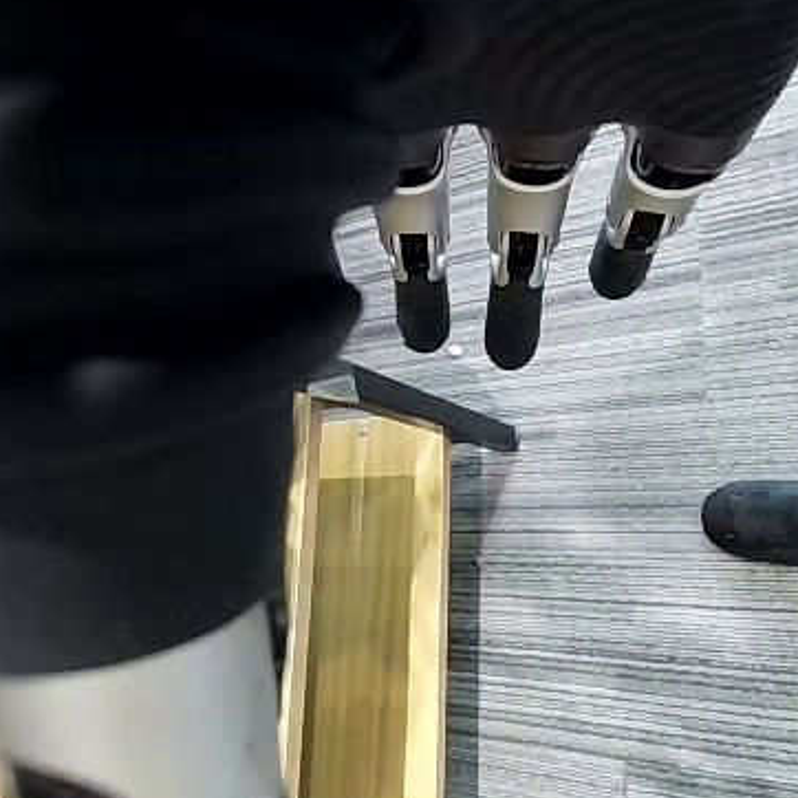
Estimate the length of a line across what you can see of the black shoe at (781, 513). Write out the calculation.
Actual size ≈ 6.2 cm
Edge pixels: (781, 481), (781, 563)
Size in pixels = 563 − 481 = 82 px
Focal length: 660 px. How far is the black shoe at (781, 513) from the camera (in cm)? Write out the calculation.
Distance = focal length × actual size ÷ size in pixels = 660 × 6.2 ÷ 82 = 49.9 cm
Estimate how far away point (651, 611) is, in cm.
56.4
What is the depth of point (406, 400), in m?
0.511
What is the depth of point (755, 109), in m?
0.081
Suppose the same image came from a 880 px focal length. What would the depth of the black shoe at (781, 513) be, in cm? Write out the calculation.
Distance = focal length × actual size ÷ size in pixels = 880 × 6.2 ÷ 82 = 66.5 cm
